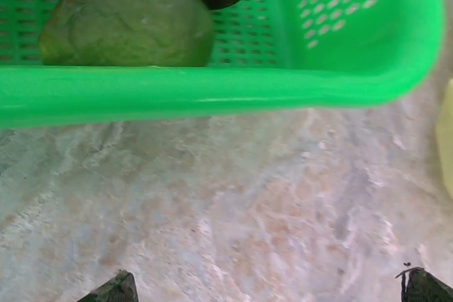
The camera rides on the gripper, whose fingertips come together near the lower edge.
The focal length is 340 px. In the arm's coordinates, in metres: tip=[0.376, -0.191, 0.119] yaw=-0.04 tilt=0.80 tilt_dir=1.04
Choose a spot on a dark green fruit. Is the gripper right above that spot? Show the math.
Dark green fruit: at (129, 19)
Spot straight below the gripper: (185, 268)
Offset right in the image ≈ -0.042 m
Offset up in the image ≈ 0.105 m
Image right, in the arm's axes = (cos(yaw), sin(yaw)) = (cos(-0.04), sin(-0.04)) = (0.999, -0.040)
Image up, in the arm's axes = (-sin(yaw), cos(yaw)) = (0.040, 0.999)
Move = offset right * image right + offset up * image up = -0.042 * (0.999, -0.040) + 0.105 * (0.040, 0.999) = (-0.038, 0.107) m
Target = tip + move = (0.376, -0.191) + (-0.038, 0.107) = (0.338, -0.084) m
Distance to move = sqrt((-0.038)^2 + 0.107^2) = 0.114 m
Lined up (within 0.02 m)? 0.114 >= 0.02, so no
